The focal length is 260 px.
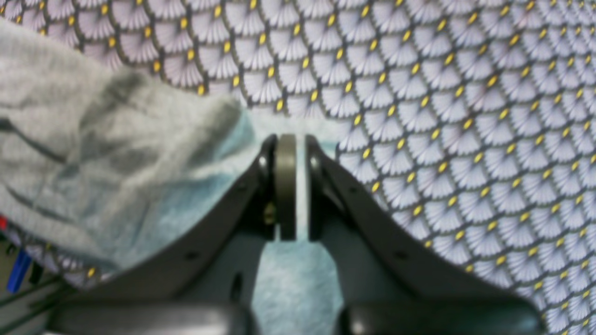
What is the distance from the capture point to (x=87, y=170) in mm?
164

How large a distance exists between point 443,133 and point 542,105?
0.282ft

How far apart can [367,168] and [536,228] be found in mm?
145

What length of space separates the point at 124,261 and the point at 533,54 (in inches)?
13.39

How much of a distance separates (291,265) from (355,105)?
0.127 metres

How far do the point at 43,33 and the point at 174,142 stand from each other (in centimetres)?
14.4

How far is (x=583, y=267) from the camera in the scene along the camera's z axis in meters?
0.203

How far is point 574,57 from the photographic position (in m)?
0.203

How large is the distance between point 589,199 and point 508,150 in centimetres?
8.1

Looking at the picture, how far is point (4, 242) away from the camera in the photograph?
207 millimetres

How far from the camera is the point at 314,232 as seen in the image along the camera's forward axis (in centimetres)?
10.0

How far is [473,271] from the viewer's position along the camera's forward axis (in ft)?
0.654

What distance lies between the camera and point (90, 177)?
16.4 centimetres

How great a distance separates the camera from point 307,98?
0.196 meters

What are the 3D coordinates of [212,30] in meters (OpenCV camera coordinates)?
(-0.066, -0.104, 0.193)

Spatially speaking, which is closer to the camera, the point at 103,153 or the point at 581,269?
the point at 103,153

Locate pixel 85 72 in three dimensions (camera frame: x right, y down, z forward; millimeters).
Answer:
(-159, -71, 188)

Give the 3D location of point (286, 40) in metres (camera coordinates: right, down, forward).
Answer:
(-0.010, -0.098, 0.196)

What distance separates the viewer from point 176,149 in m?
0.157
